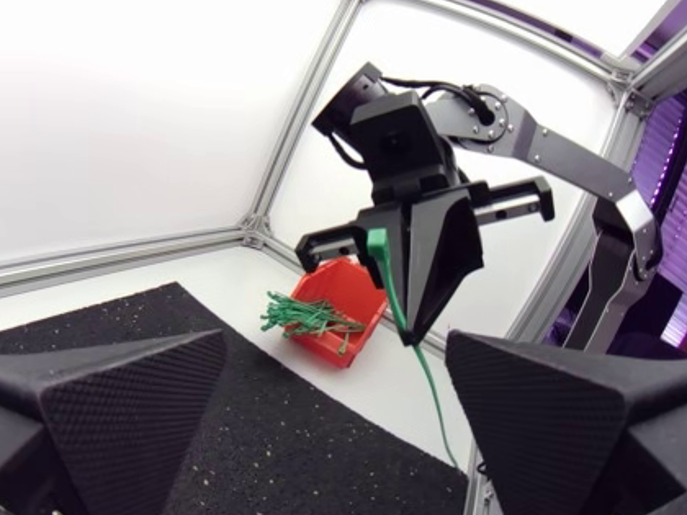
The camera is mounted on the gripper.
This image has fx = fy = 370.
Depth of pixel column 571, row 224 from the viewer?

Roughly 68 centimetres.

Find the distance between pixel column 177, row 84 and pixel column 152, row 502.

Roughly 64 centimetres.

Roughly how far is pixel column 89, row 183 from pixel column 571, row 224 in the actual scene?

Roughly 92 centimetres.

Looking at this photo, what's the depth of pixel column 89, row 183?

Roughly 49 centimetres.

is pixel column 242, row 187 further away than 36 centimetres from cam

Yes.

